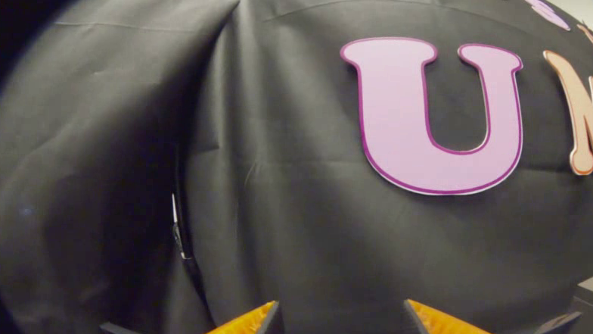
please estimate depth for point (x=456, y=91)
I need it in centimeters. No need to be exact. roughly 26 centimetres
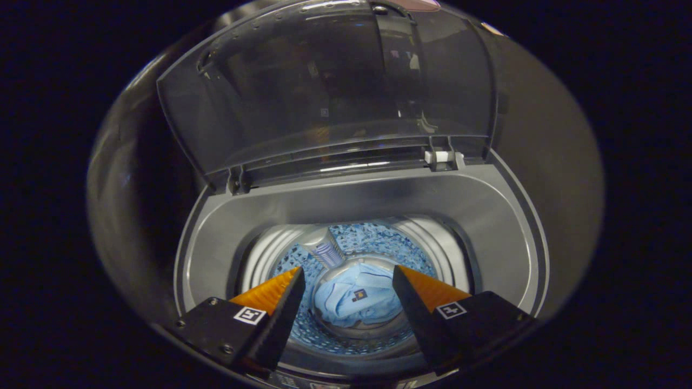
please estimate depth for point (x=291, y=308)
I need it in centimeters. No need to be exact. roughly 10 centimetres
